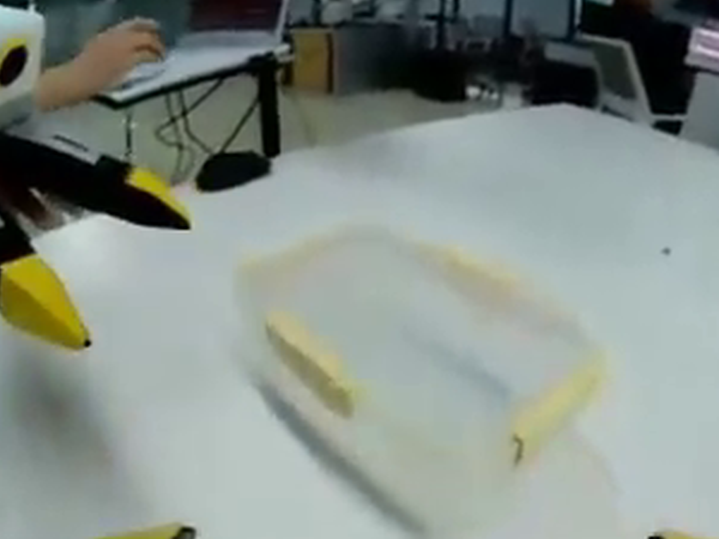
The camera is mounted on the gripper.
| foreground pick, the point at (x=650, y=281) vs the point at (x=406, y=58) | point at (x=650, y=281) |
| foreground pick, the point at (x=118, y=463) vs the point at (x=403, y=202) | point at (x=118, y=463) |
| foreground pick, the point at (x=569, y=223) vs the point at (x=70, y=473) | point at (x=70, y=473) |
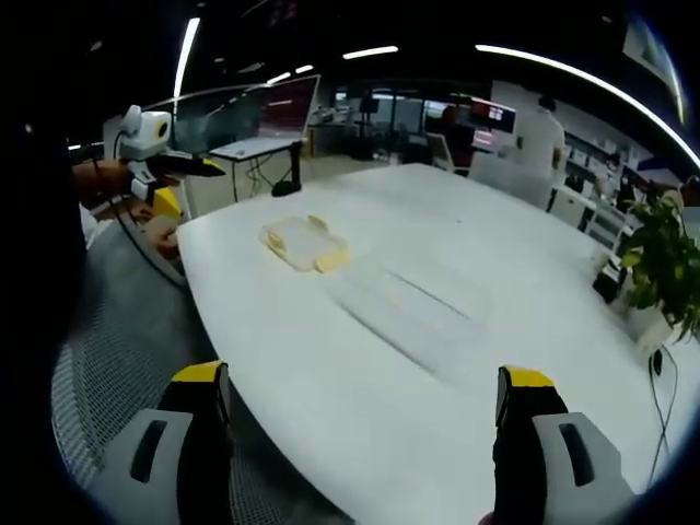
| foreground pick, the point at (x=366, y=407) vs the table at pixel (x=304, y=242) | point at (x=366, y=407) |
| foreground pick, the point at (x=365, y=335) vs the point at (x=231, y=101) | point at (x=365, y=335) |
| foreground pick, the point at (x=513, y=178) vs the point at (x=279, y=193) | point at (x=279, y=193) |
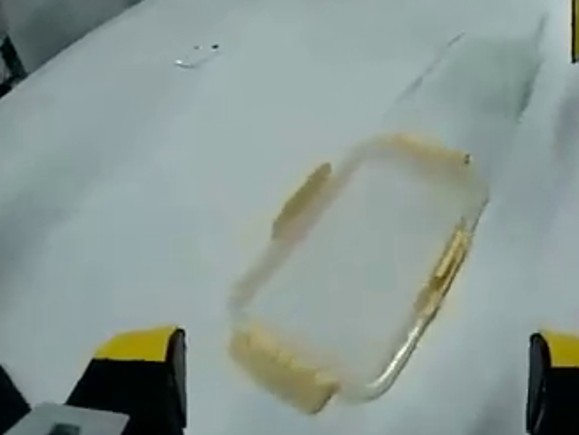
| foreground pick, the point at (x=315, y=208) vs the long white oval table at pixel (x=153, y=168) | point at (x=315, y=208) |
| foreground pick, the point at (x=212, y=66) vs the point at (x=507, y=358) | point at (x=507, y=358) |
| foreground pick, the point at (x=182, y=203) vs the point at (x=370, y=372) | point at (x=370, y=372) |
